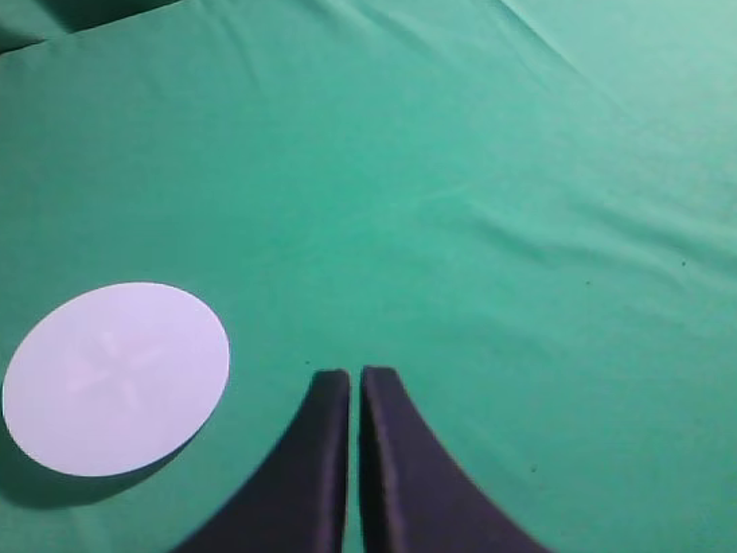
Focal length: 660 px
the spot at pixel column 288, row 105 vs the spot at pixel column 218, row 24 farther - The spot at pixel column 218, row 24.
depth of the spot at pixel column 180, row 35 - 59 cm.
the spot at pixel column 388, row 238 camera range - 41 cm.
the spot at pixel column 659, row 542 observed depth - 29 cm.
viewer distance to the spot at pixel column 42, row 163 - 49 cm.
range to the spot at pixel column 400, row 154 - 46 cm.
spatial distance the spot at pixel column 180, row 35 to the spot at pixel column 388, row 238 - 32 cm.
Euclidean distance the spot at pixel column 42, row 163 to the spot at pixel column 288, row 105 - 19 cm.
